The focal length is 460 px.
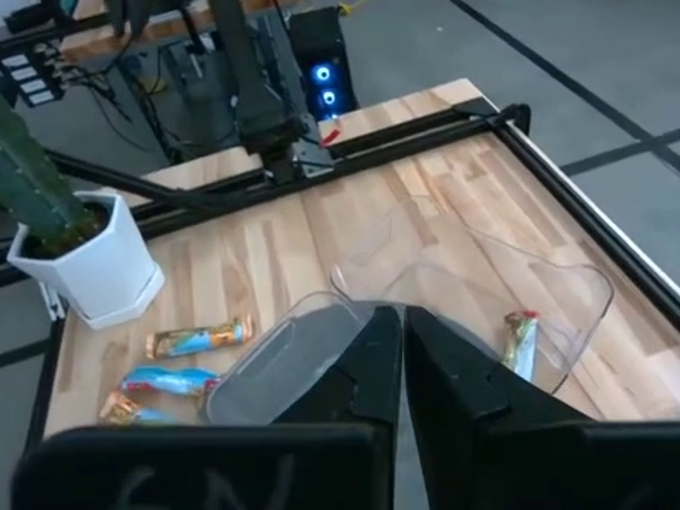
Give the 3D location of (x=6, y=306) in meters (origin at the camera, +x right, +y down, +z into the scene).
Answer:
(-1.392, 0.216, 2.002)

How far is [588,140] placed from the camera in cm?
202.1

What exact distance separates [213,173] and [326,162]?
0.221 meters

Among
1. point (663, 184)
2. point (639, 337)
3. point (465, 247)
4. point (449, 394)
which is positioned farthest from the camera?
point (663, 184)

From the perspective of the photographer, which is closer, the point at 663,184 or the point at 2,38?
the point at 2,38

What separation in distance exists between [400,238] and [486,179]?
0.583 ft

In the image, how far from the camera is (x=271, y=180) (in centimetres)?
77.3

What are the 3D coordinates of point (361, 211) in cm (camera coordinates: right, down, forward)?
(3.5, -6.7, 71.5)

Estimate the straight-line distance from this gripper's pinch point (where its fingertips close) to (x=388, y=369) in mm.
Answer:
36

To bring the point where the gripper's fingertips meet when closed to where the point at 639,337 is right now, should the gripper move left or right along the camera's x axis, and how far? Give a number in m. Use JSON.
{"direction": "right", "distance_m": 0.315}

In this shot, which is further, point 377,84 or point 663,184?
point 377,84

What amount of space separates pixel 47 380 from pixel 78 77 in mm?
1356

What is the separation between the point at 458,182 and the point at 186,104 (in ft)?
7.688

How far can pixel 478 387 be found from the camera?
67 millimetres

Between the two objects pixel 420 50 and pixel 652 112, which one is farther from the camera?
pixel 420 50

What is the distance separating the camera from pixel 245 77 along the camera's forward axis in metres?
0.642

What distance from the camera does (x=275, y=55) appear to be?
2.016 meters

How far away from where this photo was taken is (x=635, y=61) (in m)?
2.362

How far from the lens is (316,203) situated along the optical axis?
2.456 feet

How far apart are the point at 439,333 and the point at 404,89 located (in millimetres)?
2736

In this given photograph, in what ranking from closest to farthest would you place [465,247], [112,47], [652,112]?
1. [465,247]
2. [112,47]
3. [652,112]

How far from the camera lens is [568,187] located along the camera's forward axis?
0.649 metres

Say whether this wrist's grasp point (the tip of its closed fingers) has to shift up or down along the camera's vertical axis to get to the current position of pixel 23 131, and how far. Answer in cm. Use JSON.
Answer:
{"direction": "up", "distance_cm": 14.8}

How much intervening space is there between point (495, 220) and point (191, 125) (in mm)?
2189

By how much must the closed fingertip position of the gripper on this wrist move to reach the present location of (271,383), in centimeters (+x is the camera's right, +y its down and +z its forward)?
(-9.6, 13.2, 43.7)

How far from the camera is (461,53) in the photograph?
2.794 meters

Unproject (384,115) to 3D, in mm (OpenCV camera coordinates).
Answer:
(86, -266, 875)
